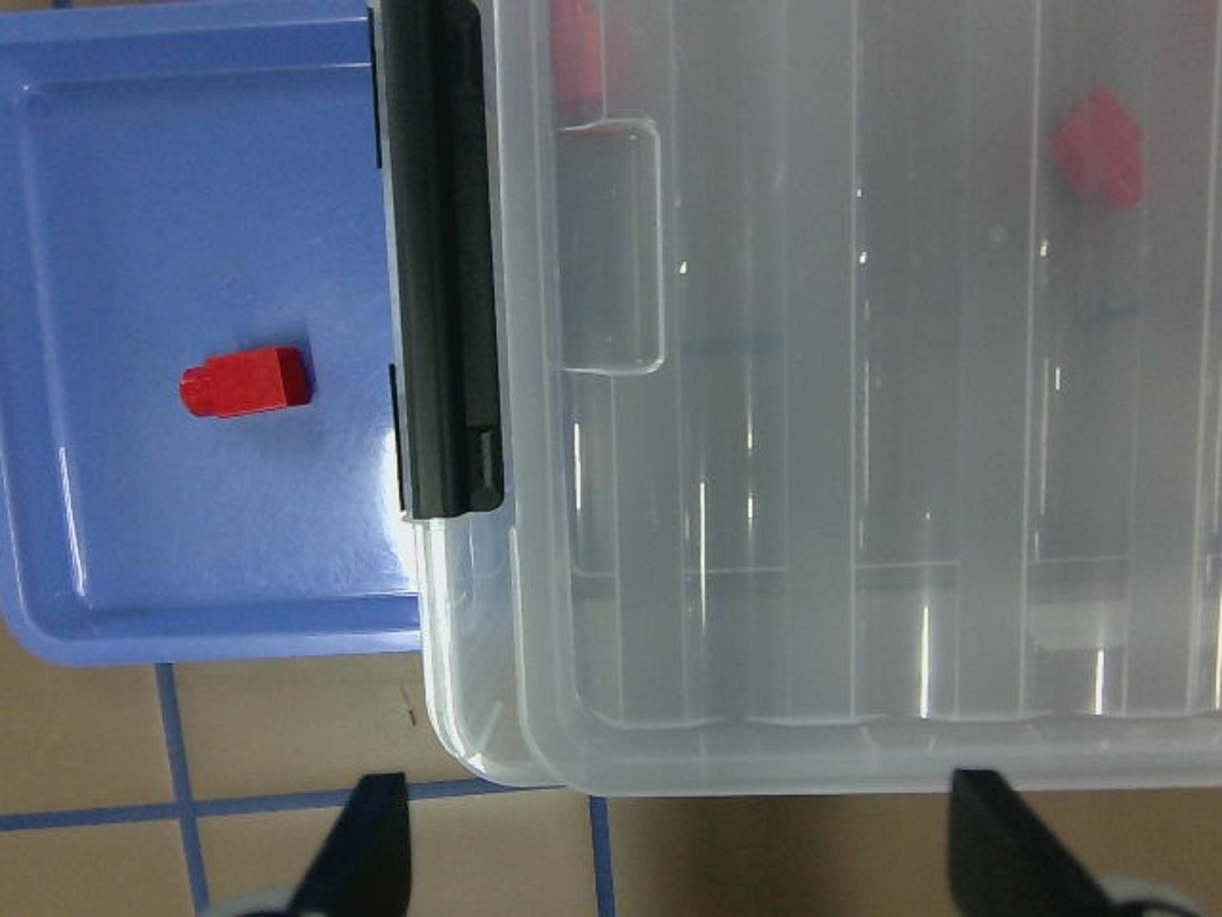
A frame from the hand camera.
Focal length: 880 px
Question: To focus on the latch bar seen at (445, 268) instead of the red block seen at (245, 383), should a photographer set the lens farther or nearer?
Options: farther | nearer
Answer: nearer

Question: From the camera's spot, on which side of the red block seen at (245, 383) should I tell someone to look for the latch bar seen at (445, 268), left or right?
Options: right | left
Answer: right

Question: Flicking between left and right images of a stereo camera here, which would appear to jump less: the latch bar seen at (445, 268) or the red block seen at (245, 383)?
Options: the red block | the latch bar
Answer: the red block

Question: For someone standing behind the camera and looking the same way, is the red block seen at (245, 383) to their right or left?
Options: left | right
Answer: left

